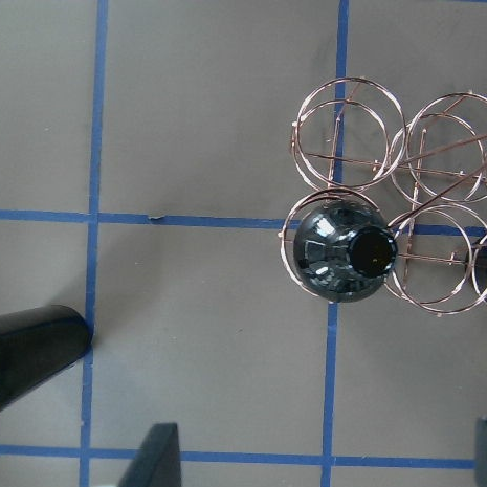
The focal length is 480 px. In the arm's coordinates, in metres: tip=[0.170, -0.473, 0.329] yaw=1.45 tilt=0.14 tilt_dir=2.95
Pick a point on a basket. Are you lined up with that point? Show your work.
Basket: pixel (444, 158)
Where the gripper would land: (299, 323)
Gap right in the picture ~ 0.149 m
Gap up in the picture ~ 0.164 m
Picture right, in the arm's axes = (cos(yaw), sin(yaw)) = (cos(1.45), sin(1.45)) = (0.121, 0.993)
Picture up, in the arm's axes = (-sin(yaw), cos(yaw)) = (-0.993, 0.121)
Move = gap right * picture right + gap up * picture up = 0.149 * (0.121, 0.993) + 0.164 * (-0.993, 0.121) = (-0.145, 0.168) m
New position = tip + move = (0.170, -0.473) + (-0.145, 0.168) = (0.025, -0.305) m
Length of the move = sqrt((-0.145)**2 + 0.168**2) = 0.222 m
Lined up (within 0.02 m)? 0.222 >= 0.02, so no
